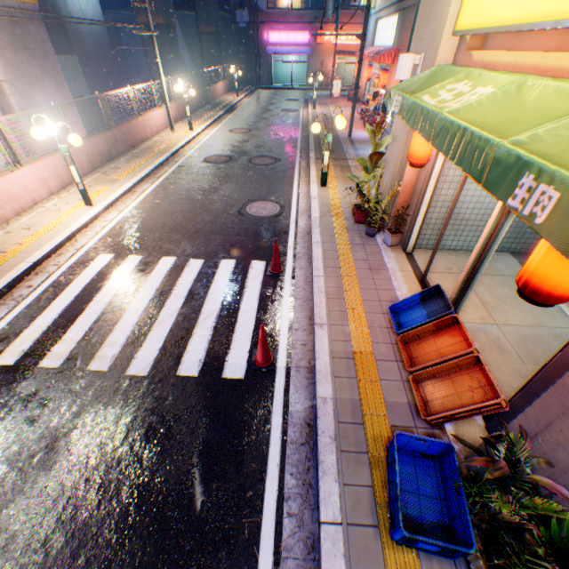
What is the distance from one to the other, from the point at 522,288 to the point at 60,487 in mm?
5423

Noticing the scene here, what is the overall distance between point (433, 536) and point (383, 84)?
768 inches

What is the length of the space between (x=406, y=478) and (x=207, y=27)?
128 feet

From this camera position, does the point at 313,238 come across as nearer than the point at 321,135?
Yes

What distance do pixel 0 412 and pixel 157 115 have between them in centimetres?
1594

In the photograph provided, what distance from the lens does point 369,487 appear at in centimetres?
318

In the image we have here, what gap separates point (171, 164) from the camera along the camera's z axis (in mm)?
12344

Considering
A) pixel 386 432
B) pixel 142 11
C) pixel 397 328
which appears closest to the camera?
pixel 386 432

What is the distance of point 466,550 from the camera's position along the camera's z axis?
8.16 feet

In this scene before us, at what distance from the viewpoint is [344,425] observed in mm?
3699

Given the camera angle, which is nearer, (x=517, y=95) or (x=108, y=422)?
(x=517, y=95)

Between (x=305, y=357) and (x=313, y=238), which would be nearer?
(x=305, y=357)

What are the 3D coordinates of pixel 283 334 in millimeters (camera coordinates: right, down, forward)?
(-24, 904, 5121)

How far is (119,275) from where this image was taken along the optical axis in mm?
6383

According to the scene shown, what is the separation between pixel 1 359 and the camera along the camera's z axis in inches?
183

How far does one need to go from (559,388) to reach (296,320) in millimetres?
3596

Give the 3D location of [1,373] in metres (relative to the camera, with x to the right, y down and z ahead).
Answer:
(-4.42, 1.40, 4.45)

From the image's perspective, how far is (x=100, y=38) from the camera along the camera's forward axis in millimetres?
26266

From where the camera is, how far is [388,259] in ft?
21.8

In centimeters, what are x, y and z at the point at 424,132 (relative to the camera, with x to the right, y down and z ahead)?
(178, -193, 361)

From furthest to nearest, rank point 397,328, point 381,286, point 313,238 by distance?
point 313,238 > point 381,286 > point 397,328

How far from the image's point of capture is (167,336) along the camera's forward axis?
5.05 metres

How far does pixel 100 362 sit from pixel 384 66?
902 inches
